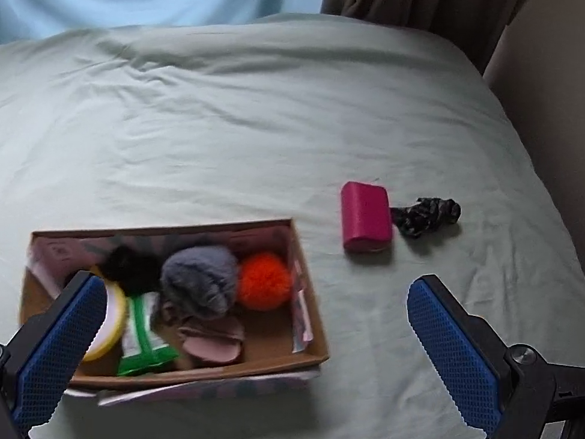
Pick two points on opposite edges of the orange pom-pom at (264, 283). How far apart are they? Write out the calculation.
Real size ~ 6.9 cm
Edges: (264, 251), (264, 310)
Size in pixels = 310 - 251 = 59 px
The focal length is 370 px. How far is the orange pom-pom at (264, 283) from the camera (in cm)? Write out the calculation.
Depth = focal length * real size / size in pixels = 370 * 6.9 / 59 = 43.3 cm
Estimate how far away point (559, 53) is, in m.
0.638
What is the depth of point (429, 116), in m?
0.676
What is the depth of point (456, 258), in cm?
49.3
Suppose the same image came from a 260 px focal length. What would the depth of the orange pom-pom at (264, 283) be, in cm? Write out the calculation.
Depth = focal length * real size / size in pixels = 260 * 6.9 / 59 = 30.4 cm
